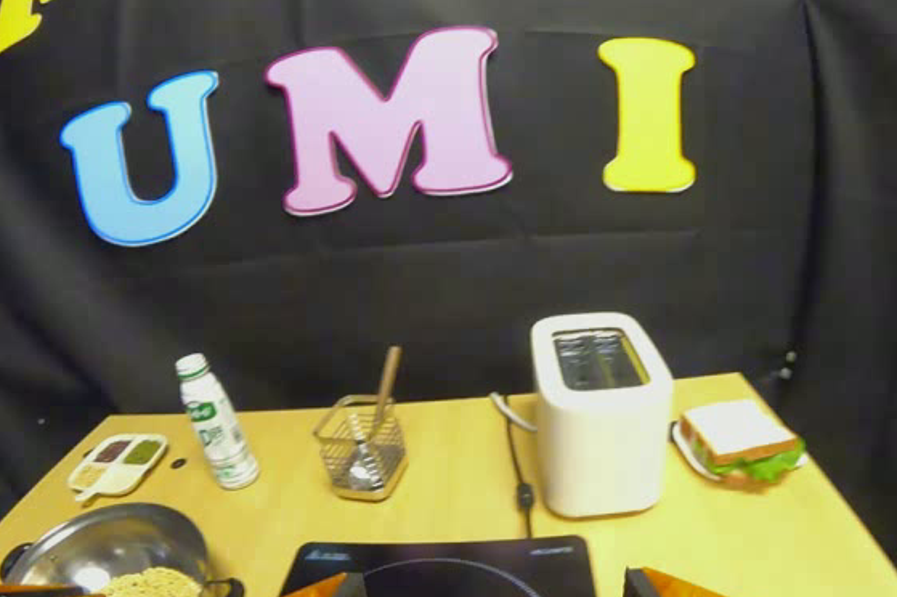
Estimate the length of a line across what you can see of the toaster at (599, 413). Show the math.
Actual span ~ 13.0 cm
Edge pixels: (534, 417), (670, 410)
Span in pixels = sqrt((670 - 534)**2 + (417 - 410)**2) = 136 px
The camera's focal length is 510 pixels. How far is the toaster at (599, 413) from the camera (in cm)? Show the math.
Depth = focal length * actual span / span in pixels = 510 * 13.0 / 136 = 48.8 cm
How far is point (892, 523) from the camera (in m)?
0.74
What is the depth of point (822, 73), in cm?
69.3
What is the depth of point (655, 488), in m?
0.50
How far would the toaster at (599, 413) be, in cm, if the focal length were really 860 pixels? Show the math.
Depth = focal length * actual span / span in pixels = 860 * 13.0 / 136 = 82.2 cm
